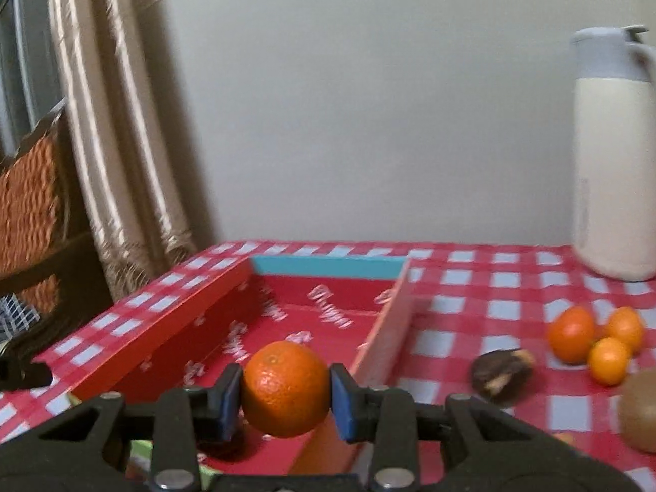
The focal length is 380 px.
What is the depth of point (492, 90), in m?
0.386
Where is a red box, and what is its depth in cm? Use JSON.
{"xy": [349, 308], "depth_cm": 35.5}
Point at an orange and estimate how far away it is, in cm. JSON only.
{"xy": [285, 381], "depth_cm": 11.8}
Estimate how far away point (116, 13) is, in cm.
52.7
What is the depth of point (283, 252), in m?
0.563
